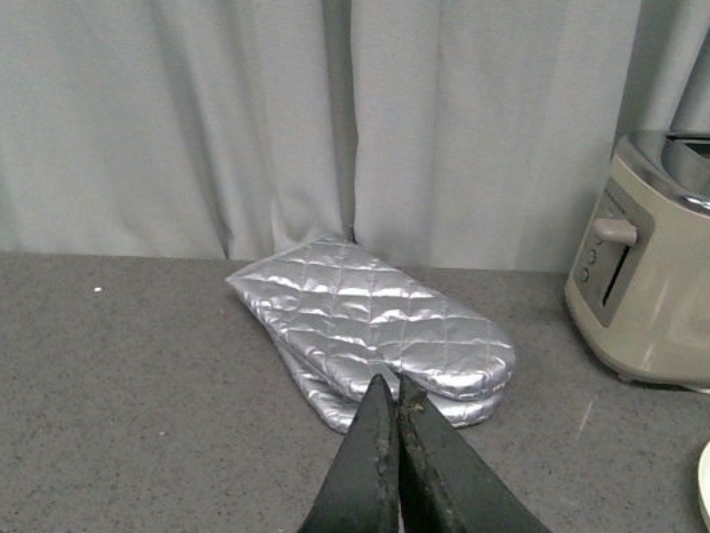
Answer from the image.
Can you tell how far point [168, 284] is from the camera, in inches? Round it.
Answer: Its depth is about 23 in.
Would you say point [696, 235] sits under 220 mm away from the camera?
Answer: No.
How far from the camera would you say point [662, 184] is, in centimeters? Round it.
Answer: It's 42 cm away.
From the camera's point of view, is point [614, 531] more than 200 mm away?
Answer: Yes.
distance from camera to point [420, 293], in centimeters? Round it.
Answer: Close to 53 cm.
